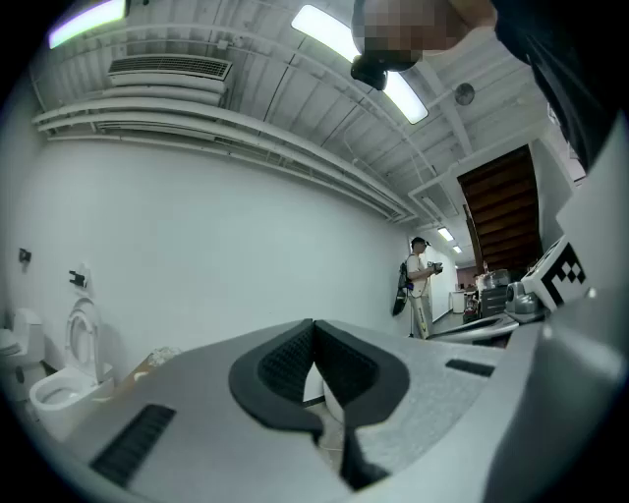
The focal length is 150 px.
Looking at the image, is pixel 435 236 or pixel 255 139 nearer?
pixel 255 139

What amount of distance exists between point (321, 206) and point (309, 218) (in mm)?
297

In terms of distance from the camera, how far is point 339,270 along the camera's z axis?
1.745 meters

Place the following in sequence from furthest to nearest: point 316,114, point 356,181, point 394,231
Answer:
1. point 394,231
2. point 356,181
3. point 316,114

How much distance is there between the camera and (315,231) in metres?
1.712

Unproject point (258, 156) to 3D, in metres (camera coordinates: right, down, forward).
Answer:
(-0.620, -1.064, 1.454)

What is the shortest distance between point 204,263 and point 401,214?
10.039ft

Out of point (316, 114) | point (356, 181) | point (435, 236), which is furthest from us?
point (435, 236)

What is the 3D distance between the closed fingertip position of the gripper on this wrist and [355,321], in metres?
1.828

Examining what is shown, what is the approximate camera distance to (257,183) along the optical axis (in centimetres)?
145.4

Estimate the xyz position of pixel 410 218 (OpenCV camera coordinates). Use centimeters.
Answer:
(191.6, -64.1, 261.8)

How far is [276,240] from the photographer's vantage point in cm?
141.7

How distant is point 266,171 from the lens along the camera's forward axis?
155.5cm

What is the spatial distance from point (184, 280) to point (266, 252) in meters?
0.726

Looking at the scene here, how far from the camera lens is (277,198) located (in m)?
1.543

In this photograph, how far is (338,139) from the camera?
1556 mm

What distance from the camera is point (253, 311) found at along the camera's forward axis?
3.698 ft

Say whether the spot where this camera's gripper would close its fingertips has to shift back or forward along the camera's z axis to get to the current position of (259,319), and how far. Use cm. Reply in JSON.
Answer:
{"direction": "forward", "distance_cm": 102.9}

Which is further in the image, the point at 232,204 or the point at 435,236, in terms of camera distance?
the point at 435,236

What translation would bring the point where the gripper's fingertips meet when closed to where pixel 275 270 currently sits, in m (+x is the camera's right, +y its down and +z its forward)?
(-0.360, 0.131, 1.221)

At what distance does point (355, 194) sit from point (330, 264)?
46.69 inches

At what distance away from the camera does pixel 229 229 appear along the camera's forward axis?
3.923 ft

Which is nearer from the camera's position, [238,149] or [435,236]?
[238,149]

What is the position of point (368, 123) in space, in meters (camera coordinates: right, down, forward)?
(0.608, -1.439, 1.311)

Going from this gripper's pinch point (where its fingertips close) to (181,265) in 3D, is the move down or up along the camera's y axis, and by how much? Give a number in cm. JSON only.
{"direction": "down", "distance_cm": 6.3}

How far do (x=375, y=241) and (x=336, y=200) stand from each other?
93.4 cm

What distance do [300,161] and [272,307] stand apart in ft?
4.873
